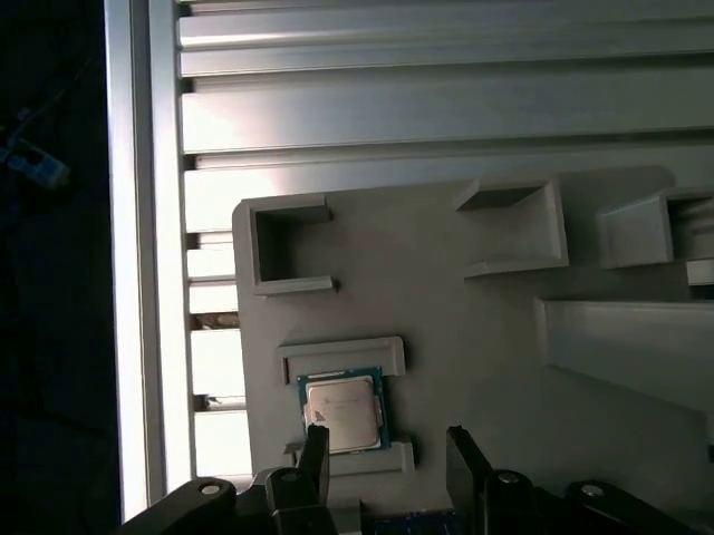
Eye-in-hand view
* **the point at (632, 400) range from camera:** 21 centimetres
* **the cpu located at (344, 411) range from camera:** 20 centimetres
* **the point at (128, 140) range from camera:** 22 centimetres
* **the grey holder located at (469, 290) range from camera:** 21 centimetres
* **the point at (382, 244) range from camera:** 21 centimetres
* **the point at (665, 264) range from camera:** 21 centimetres
